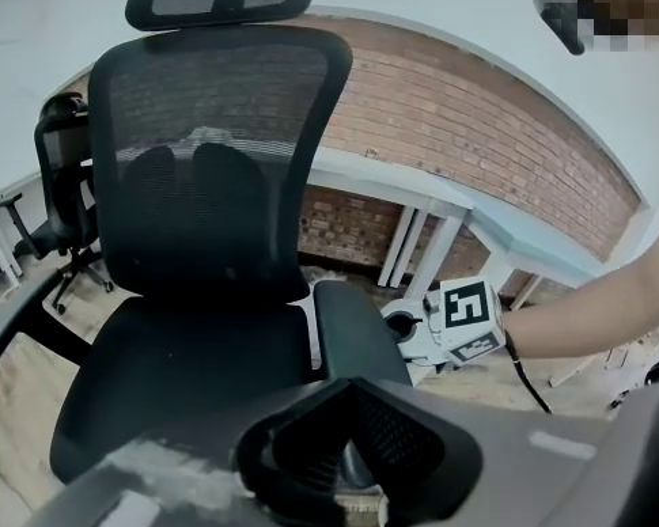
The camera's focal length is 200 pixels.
Question: What's the distance to pixel (506, 220) from the camera position?
Answer: From the look of it, pixel (506, 220) is 44.2 cm from the camera.

Question: Along the viewing direction, how far away is pixel (364, 368)?
Answer: Pixel (364, 368) appears at a camera distance of 18.2 cm.

Question: Of pixel (211, 181) and pixel (443, 228), which one is farther from the camera?
Answer: Of pixel (443, 228) and pixel (211, 181), the camera is farther from pixel (443, 228).

Question: 100 cm: is pixel (337, 173) farther than that from the camera?
Answer: no

